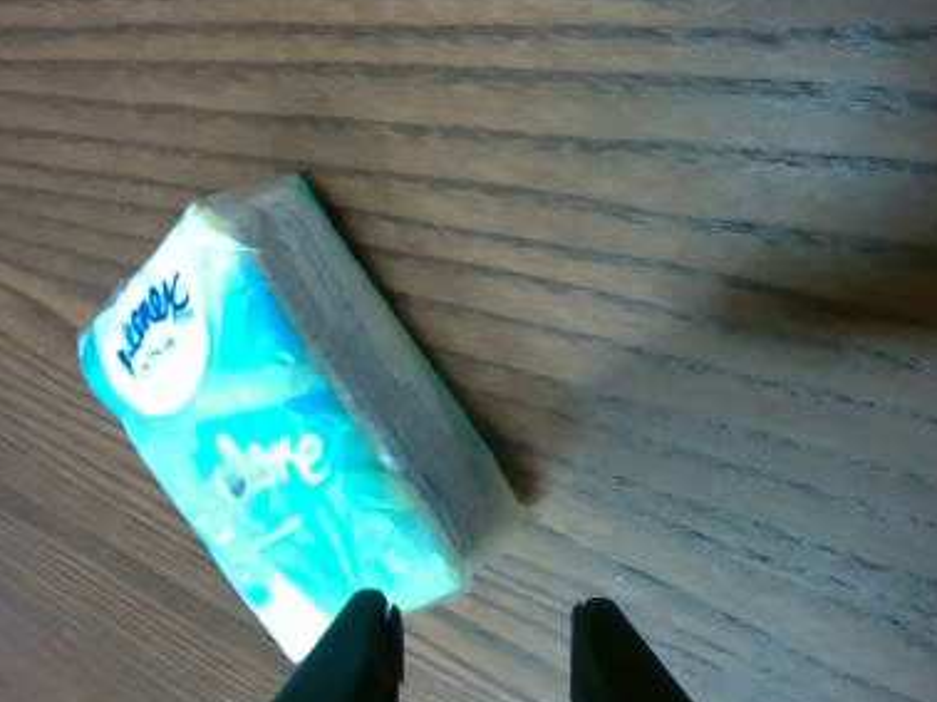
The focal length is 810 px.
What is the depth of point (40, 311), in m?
0.196
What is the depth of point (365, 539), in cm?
12.4
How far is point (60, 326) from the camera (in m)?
0.194
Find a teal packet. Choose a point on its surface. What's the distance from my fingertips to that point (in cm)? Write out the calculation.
Where the fingertips would meet: pixel (504, 636), depth ~ 9.5 cm
Teal packet: pixel (311, 447), depth ~ 12.4 cm
Ahead = object depth - fingertip depth = 12.4 - 9.5 = 2.9 cm
Right of the fingertips ~ -3.0 cm
Down from the fingertips ~ -1.8 cm
Straight-line distance = sqrt(ahead**2 + right**2 + down**2) = sqrt(2.9**2 + (-3.0)**2 + (-1.8)**2) = 4.5 cm
